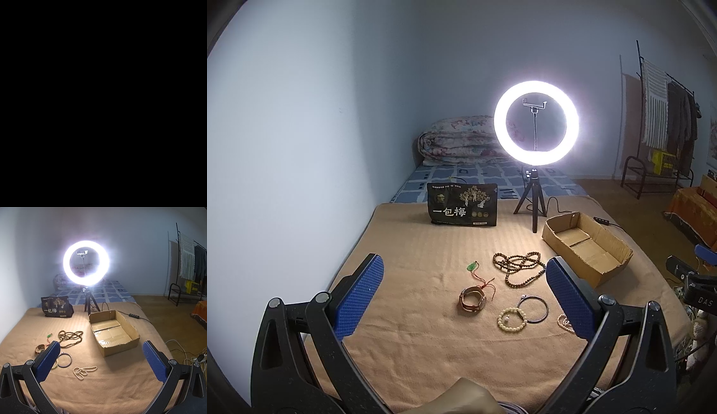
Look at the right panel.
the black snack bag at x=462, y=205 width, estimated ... 14.6 cm.
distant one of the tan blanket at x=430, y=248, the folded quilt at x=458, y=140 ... The folded quilt.
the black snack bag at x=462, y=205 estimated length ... 23.6 cm.
